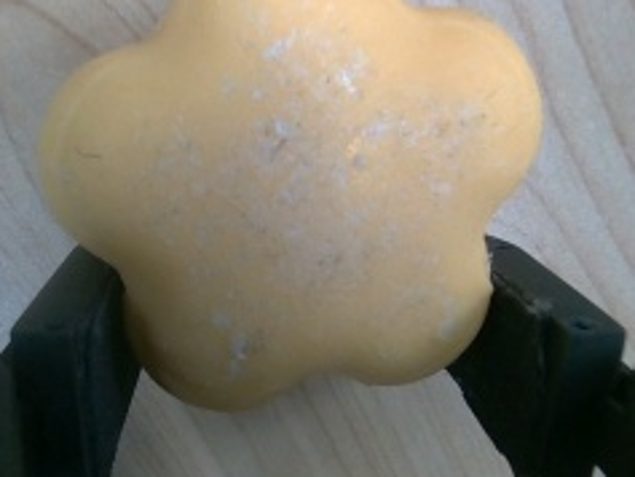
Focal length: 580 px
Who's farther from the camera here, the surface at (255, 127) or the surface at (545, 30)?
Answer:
the surface at (545, 30)
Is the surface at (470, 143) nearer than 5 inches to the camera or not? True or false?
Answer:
true
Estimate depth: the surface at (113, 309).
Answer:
roughly 2.8 inches
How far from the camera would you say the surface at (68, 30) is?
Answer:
roughly 3.5 inches
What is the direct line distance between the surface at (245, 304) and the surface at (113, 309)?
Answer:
roughly 0.7 inches
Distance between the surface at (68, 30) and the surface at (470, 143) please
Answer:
roughly 2.5 inches
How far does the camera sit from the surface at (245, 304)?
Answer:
roughly 2.8 inches
